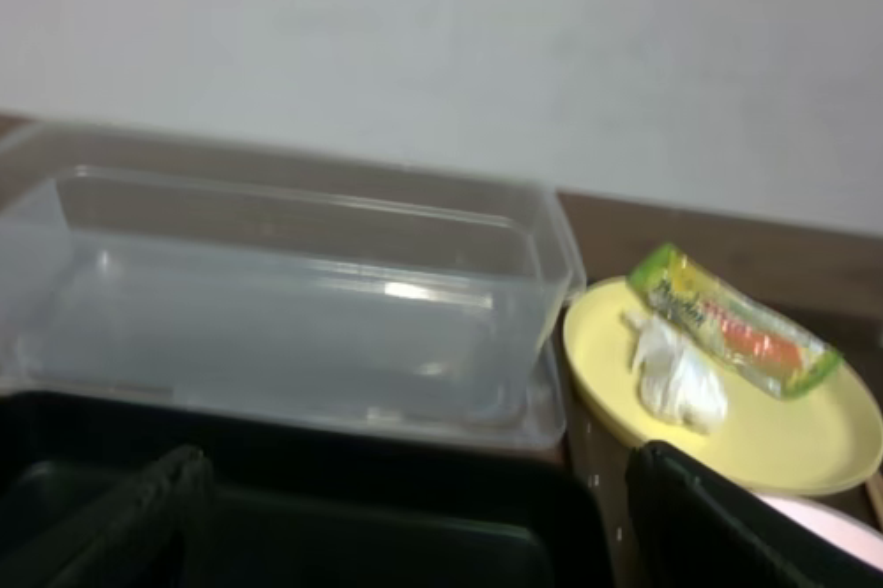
With sorted(objs, key=lambda o: -o.x), would the round yellow plate seen at (799, 447) appear after or before a detection at the image's centre column?
Answer: Before
In the camera's view, which way, right or left, should the white tissue be pushed to move it toward the gripper?
Answer: Left
Which side of the white tissue do I put my fingers on to slide it closer to the gripper, right or left, in the camera view?
Answer: Right
